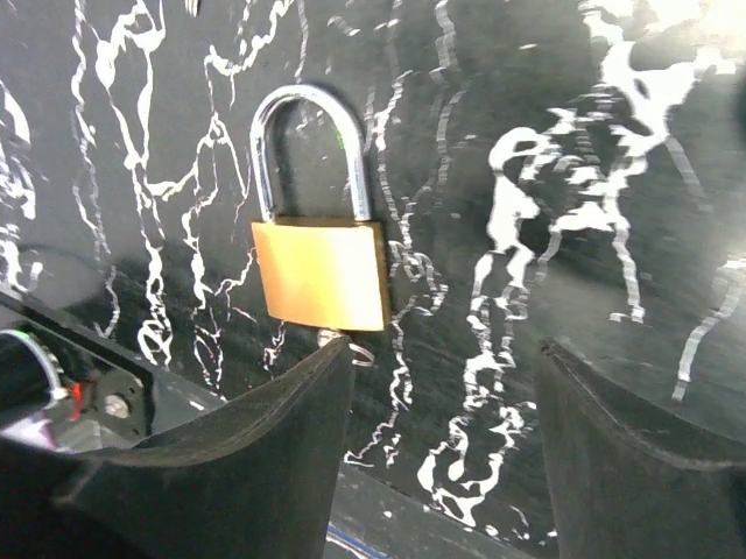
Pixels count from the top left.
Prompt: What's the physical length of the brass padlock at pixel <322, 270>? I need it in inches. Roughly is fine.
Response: 4 in or so.

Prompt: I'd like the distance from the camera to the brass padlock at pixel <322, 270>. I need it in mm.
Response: I'd say 232 mm.

